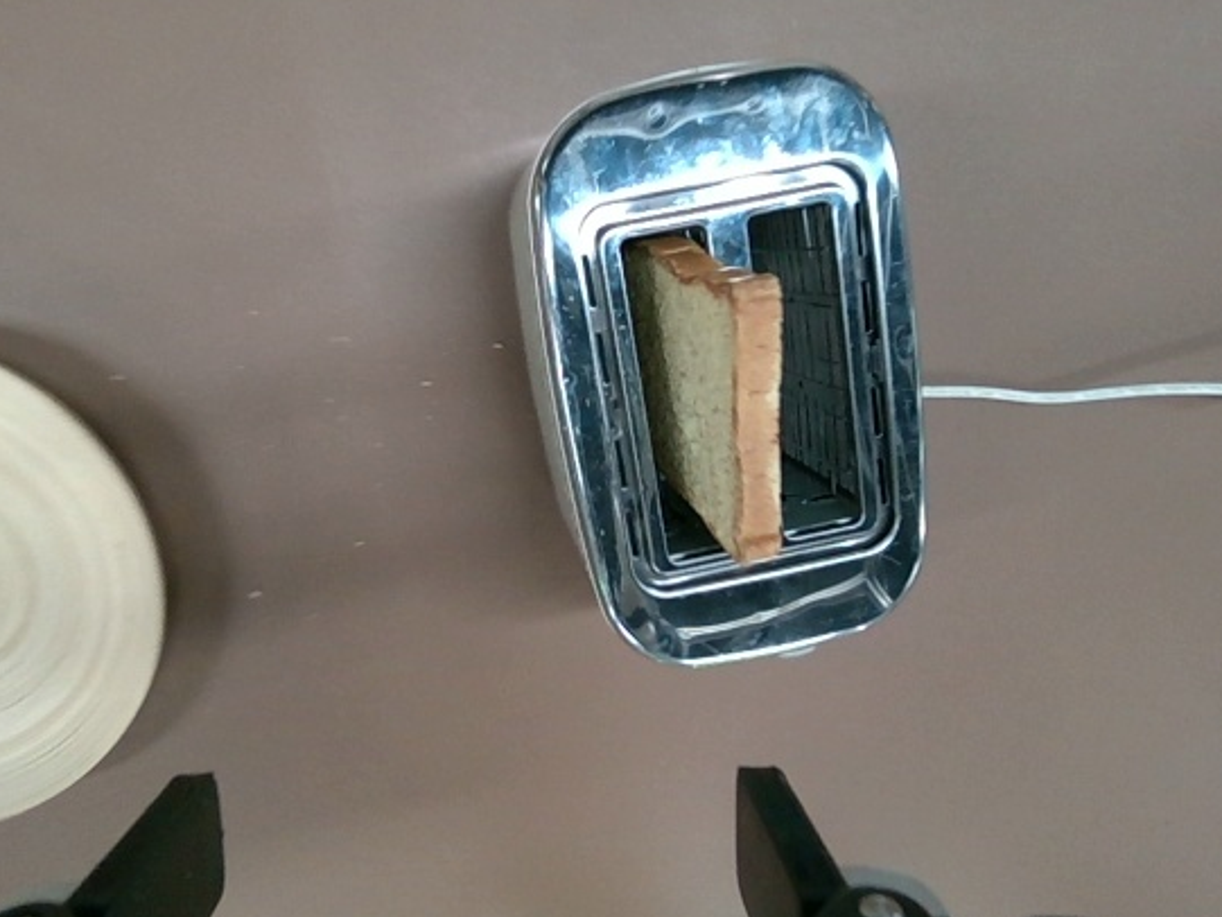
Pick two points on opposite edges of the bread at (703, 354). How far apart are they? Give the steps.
Actual size ≈ 11.0 cm
Edges: (703, 251), (703, 520)
Size in the image = 520 - 251 = 269 px
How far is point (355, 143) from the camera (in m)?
0.493
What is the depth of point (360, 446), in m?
0.535
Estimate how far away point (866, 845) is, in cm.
63.7
